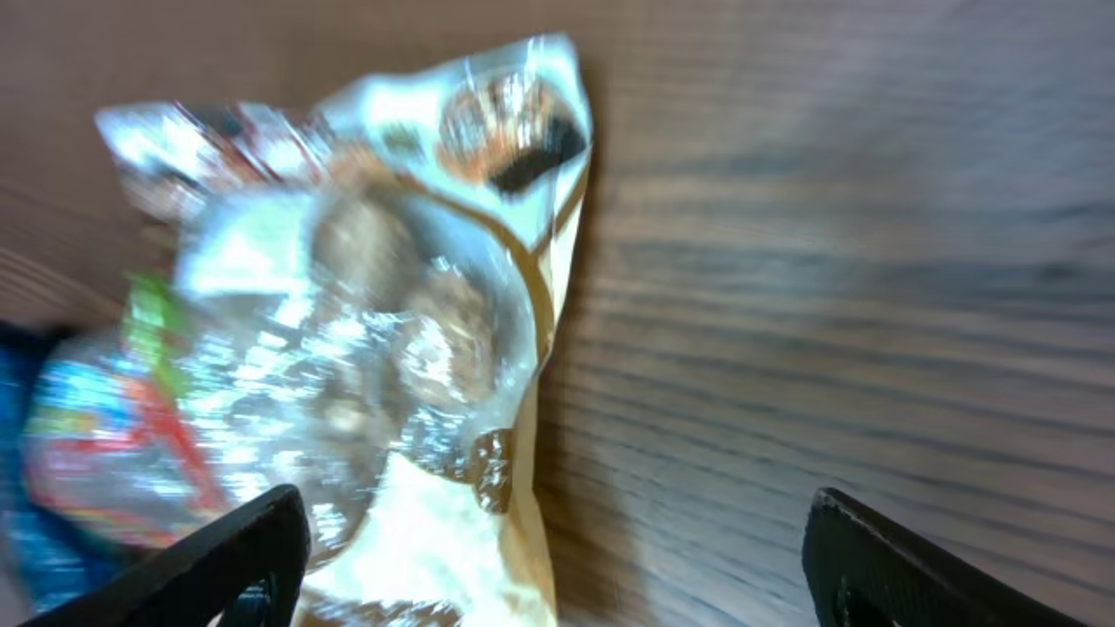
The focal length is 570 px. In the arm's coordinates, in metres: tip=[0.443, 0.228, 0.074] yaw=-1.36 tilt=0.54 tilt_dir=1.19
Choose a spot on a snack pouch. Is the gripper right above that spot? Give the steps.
Snack pouch: pixel (323, 363)
Where the gripper would land: (673, 400)
Offset right in the image ≈ -0.091 m
Offset up in the image ≈ 0.010 m
Image right, in the arm's axes = (cos(yaw), sin(yaw)) = (cos(-1.36), sin(-1.36)) = (0.209, -0.978)
Image up, in the arm's axes = (-sin(yaw), cos(yaw)) = (0.978, 0.209)
Move = offset right × image right + offset up × image up = -0.091 × (0.209, -0.978) + 0.010 × (0.978, 0.209) = (-0.009, 0.091) m
New position = tip + move = (0.443, 0.228) + (-0.009, 0.091) = (0.434, 0.319) m
Distance to move = √((-0.009)² + 0.091²) = 0.091 m
Lined up (within 0.02 m)? 0.091 ≥ 0.02, so no
